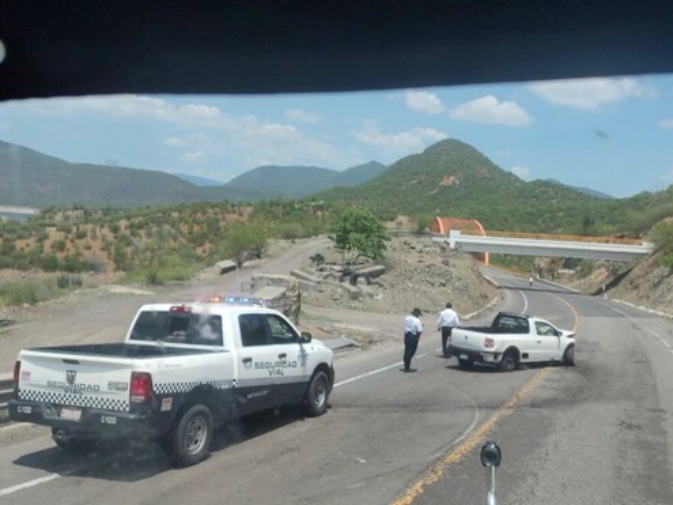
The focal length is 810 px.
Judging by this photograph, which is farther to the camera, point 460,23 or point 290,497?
point 460,23

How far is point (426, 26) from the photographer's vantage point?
30.5ft

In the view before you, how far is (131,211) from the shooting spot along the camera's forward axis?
132ft

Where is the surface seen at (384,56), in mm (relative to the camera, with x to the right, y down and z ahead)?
(609, -2496, 10378)

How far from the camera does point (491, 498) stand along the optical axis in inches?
187

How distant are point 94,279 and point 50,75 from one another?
78.9 feet

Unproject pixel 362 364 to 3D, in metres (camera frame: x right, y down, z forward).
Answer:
(0.64, 2.74, 19.95)

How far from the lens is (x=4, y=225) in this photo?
31.6 metres

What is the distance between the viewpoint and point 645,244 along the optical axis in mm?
77865

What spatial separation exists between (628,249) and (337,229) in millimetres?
43453

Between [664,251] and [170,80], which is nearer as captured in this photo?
[170,80]

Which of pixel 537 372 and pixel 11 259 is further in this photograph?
pixel 11 259

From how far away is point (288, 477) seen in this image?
8.59 m

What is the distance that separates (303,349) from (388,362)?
825cm

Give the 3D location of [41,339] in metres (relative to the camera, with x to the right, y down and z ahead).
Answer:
(-6.95, 2.05, 19.56)

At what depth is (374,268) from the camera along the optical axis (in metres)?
43.3

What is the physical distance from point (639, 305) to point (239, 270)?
36127 mm

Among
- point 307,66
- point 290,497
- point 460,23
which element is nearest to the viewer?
point 290,497

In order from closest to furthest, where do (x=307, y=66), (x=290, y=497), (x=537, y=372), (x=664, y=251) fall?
(x=290, y=497) < (x=307, y=66) < (x=537, y=372) < (x=664, y=251)

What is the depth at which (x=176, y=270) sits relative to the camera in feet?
114

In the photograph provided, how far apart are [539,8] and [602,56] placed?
169 centimetres

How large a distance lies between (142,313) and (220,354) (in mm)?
1684

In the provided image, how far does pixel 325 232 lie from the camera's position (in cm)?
6519
